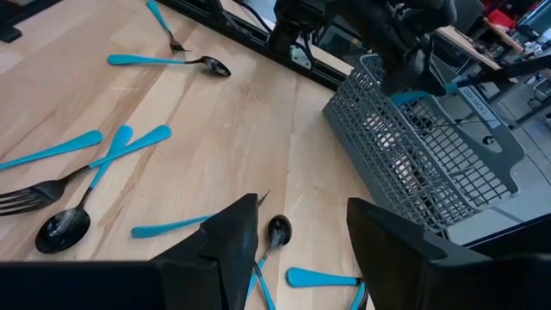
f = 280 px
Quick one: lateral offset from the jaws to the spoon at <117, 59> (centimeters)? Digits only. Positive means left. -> 24.9
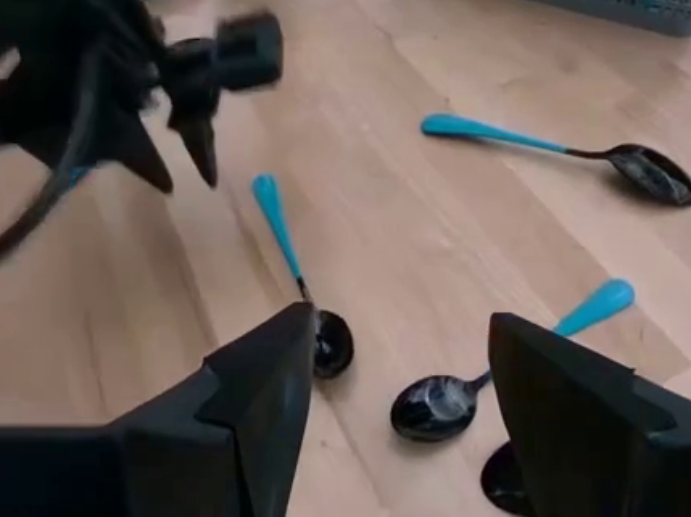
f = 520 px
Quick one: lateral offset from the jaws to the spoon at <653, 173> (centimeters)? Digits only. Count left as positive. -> -19.0
